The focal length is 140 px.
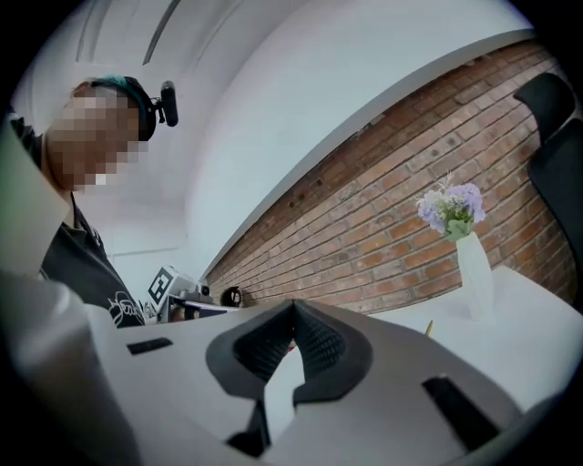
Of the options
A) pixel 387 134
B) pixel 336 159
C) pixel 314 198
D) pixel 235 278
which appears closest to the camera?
pixel 387 134

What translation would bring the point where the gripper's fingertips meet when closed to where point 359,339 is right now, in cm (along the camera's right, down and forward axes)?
(3.8, -0.3, -5.6)

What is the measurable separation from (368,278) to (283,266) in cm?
48.4

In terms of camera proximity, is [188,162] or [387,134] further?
[188,162]

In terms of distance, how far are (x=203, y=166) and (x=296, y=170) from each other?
5.066 ft

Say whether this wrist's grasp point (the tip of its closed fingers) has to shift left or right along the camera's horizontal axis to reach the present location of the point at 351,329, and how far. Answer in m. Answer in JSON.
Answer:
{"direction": "right", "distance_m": 0.037}

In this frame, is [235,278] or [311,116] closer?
[311,116]

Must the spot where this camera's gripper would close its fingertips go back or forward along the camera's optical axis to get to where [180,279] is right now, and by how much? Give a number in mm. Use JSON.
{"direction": "forward", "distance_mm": 71}

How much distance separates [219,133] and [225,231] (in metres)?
0.999

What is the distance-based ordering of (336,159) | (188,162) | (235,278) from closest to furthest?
1. (336,159)
2. (235,278)
3. (188,162)

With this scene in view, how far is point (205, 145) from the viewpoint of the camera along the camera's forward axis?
1.437m

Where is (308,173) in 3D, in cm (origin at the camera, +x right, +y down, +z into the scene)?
(7.7, -30.2, 66.1)

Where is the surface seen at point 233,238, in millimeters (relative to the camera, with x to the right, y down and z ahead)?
(-463, 47, 1022)

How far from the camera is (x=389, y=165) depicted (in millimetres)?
421

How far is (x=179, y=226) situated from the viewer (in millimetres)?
2395

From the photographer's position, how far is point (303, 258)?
0.717 m

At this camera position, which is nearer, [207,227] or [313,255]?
[313,255]

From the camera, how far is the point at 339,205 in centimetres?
57.1

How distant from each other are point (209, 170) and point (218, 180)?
0.331 meters

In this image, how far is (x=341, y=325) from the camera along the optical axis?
0.065m

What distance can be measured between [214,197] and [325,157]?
1.056m

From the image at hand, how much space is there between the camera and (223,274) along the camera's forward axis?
1.518m

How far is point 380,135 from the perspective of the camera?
0.422 metres

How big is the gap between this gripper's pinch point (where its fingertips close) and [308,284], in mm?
645

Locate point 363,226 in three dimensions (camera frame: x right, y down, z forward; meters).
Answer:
(0.279, -0.027, 0.508)

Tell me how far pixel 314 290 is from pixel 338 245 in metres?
0.280

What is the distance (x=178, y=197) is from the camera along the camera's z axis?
2.358 meters
